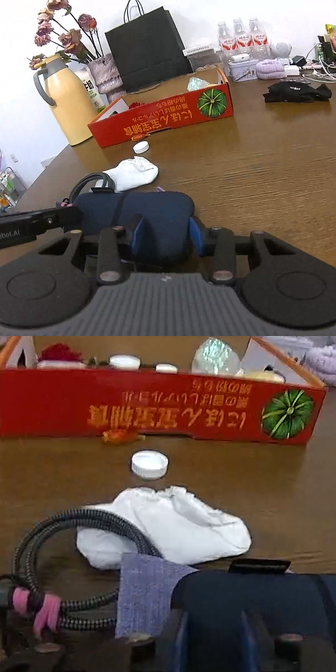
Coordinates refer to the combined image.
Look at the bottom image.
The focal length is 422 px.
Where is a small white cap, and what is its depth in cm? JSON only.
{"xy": [151, 464], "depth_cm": 34.3}
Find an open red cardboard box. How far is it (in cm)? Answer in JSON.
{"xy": [158, 412], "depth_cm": 38.1}
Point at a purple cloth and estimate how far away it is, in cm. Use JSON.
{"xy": [146, 593], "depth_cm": 21.4}
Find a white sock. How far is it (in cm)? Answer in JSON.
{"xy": [169, 528], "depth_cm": 28.3}
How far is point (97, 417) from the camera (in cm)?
36.7
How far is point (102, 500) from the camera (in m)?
0.308
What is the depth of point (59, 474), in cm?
32.4
